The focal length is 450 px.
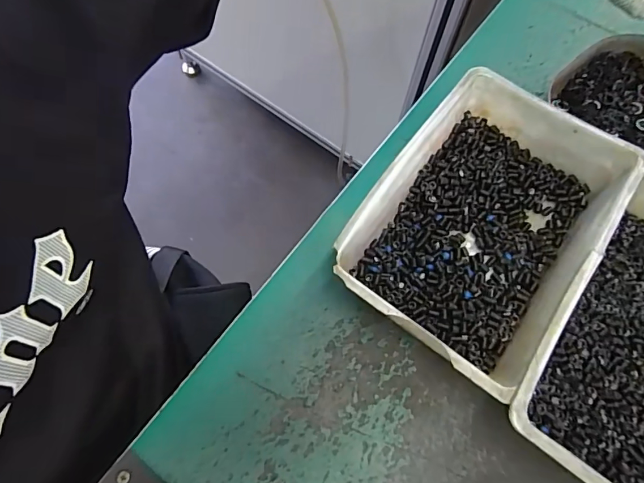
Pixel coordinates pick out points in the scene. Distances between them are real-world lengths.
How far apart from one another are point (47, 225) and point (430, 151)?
0.256m

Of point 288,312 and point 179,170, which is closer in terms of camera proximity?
point 288,312

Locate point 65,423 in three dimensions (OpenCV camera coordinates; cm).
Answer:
(-17.2, 12.2, 29.9)

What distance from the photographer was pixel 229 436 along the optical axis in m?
0.292

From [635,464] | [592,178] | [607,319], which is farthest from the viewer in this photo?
[592,178]

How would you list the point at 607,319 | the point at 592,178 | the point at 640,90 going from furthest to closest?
the point at 640,90 > the point at 592,178 > the point at 607,319

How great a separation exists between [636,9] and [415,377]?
270mm

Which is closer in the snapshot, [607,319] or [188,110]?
[607,319]

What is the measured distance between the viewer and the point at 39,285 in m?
0.234

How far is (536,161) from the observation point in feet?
1.179

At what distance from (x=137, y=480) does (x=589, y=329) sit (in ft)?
1.002

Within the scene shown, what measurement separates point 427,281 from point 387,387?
7.8 cm

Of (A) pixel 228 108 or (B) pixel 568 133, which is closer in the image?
(B) pixel 568 133

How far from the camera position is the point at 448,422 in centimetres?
29.7

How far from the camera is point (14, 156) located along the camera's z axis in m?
0.212

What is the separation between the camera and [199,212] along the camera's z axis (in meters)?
1.182

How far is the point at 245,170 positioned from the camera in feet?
3.917

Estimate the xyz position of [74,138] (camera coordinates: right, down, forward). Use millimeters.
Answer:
(-135, -56, 242)

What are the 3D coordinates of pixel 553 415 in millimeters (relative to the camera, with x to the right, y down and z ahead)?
(143, 108, 281)

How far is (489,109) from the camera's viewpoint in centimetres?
35.8

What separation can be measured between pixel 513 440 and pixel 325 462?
122 millimetres

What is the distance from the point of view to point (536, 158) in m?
0.360

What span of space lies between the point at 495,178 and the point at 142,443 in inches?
12.42
